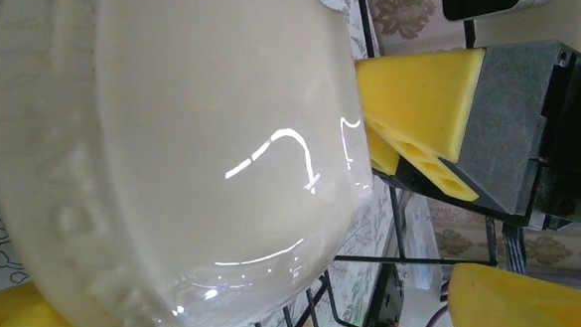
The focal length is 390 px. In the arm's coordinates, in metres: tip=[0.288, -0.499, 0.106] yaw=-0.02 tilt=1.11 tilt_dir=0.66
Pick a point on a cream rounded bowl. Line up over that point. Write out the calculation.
Cream rounded bowl: at (194, 123)
Where the gripper would land: (274, 285)
Error right in the image ≈ -0.033 m
Error up in the image ≈ 0.033 m
Image right, in the arm's axes = (cos(yaw), sin(yaw)) = (cos(-0.02), sin(-0.02)) = (1.000, -0.020)
Image up, in the arm's axes = (-sin(yaw), cos(yaw)) = (0.020, 1.000)
Move = error right × image right + error up × image up = -0.033 × (1.000, -0.020) + 0.033 × (0.020, 1.000) = (-0.032, 0.034) m
Target = tip + move = (0.288, -0.499) + (-0.032, 0.034) = (0.256, -0.465) m
Length of the move = √((-0.032)² + 0.034²) = 0.047 m
Lined up already (within 0.02 m)? 0.047 ≥ 0.02, so no
